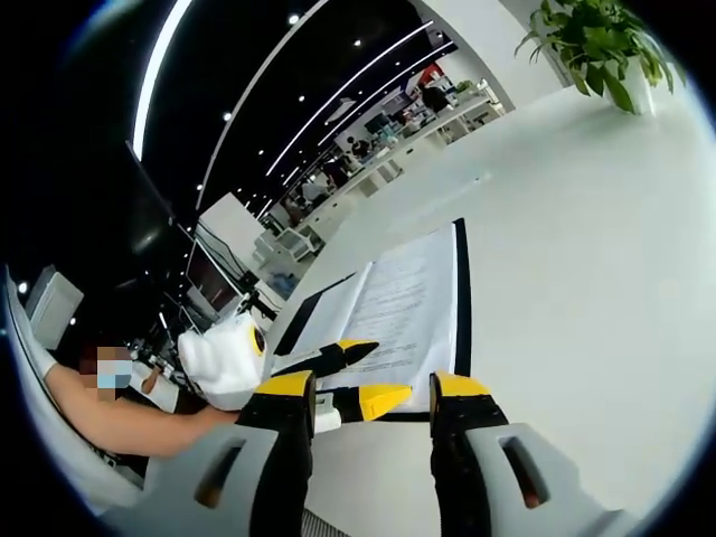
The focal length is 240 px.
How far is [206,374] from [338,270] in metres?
0.517

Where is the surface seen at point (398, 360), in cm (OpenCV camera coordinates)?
(3.2, 9.1, 23.3)

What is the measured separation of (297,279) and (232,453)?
13.190 ft

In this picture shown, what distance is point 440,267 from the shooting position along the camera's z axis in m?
0.309

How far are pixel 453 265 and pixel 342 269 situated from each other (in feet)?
1.231

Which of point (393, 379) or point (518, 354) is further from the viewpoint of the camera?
point (393, 379)

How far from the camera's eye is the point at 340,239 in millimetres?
909

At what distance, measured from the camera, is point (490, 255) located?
26.3 cm

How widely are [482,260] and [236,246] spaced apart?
181.32 inches

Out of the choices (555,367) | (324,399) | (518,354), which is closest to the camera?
(555,367)

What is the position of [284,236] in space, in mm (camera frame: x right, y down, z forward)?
(-1258, -560, 3408)

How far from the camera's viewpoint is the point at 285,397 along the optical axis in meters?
0.080

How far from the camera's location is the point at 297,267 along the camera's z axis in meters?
3.707

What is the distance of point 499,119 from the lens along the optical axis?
69.0 cm

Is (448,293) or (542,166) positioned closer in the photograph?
(448,293)

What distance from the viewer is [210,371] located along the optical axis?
0.470ft

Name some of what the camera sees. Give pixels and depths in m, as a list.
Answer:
- folder (408, 293): 0.314 m

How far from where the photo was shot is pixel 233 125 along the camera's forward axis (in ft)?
8.761
